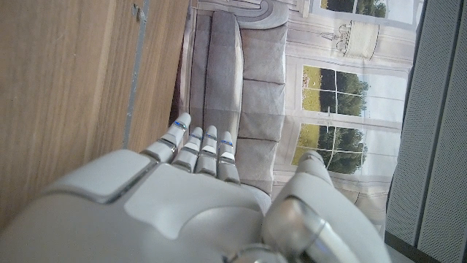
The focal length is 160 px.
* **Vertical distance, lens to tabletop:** 145 millimetres
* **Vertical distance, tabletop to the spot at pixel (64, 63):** 0 millimetres
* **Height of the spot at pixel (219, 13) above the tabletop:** 100 millimetres
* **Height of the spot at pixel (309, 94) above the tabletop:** 443 millimetres
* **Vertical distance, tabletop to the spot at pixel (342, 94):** 565 millimetres
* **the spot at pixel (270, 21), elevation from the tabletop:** 271 millimetres
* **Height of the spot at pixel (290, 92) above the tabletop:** 377 millimetres
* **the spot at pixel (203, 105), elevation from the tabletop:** 99 millimetres
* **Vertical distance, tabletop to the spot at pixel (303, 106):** 428 millimetres
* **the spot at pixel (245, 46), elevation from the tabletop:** 201 millimetres
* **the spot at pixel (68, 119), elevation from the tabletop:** 0 millimetres
